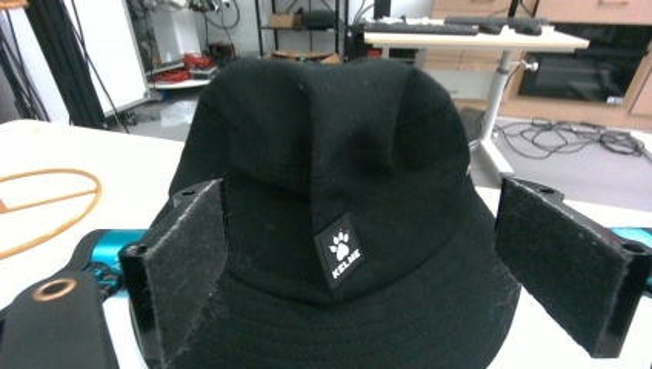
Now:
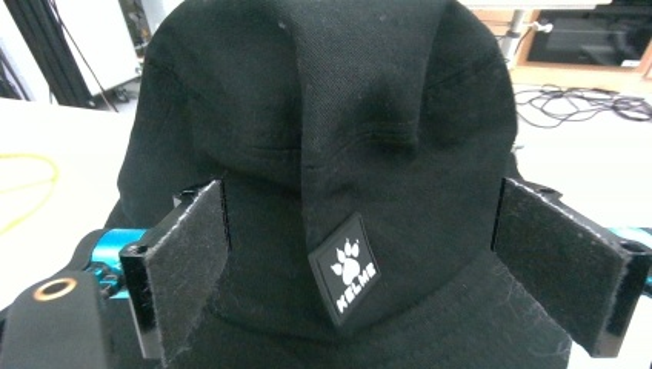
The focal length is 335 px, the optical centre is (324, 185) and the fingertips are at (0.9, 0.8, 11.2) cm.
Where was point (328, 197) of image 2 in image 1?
[328, 198]
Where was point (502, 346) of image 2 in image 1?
[455, 317]
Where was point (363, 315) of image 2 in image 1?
[351, 285]
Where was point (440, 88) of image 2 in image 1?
[408, 127]
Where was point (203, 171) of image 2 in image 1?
[237, 183]
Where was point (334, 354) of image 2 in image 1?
[329, 317]
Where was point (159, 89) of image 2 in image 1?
[206, 122]
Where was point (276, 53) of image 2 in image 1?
[295, 103]
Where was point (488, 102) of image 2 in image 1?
[445, 137]
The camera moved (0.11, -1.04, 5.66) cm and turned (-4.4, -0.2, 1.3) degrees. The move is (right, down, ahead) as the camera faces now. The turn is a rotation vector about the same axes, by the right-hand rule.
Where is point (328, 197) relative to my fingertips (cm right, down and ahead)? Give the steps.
In image 1: (328, 198)
Lens distortion: small
Corrected for the turn = (328, 198) rotated by (4.4, 0.2, -1.3) degrees = (329, 172)
Shift in y = 172 - 197 = -25 px
Pixels from centre = 172 - 185 = -13 px
Depth = (focal length × move down - pixels from centre × move ahead) / shift = (335 × (-1.04) - (-13) × 5.66) / (-25) = (-348.4 - (-73.58)) / (-25) = -274.82 / (-25) = 11.0 cm
Right of the camera = (x - centre x) × depth / focal length = (328 - 324) × 11.0 / 335 = 0.1 cm
Down from the camera = (y - centre y) × depth / focal length = (197 - 185) × 11.0 / 335 = 0.4 cm
Offset = (right, down, depth) - fingertips = (0.1, 0.4, 11.0) - (0.9, 0.8, 11.2) = (-0.8, -0.4, -0.2) cm
Would closing now pinch that exact spot? yes
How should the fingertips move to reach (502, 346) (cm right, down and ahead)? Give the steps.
In image 1: (455, 317)
Lens distortion: small
Corrected for the turn = (455, 317) rotated by (4.4, 0.2, -1.3) degrees = (455, 285)
Shift in y = 285 - 346 = -61 px
Pixels from centre = 285 - 185 = 100 px
Depth = (focal length × move down - pixels from centre × move ahead) / shift = (335 × (-1.04) - 100 × 5.66) / (-61) = (-348.4 - 566) / (-61) = -914.4 / (-61) = 15.0 cm
Right of the camera = (x - centre x) × depth / focal length = (502 - 324) × 15.0 / 335 = 8.0 cm
Down from the camera = (y - centre y) × depth / focal length = (346 - 185) × 15.0 / 335 = 7.2 cm
Offset = (right, down, depth) - fingertips = (8.0, 7.2, 15.0) - (0.9, 0.8, 11.2) = (7.1, 6.4, 3.8) cm
Would closing now pinch that exact spot? no
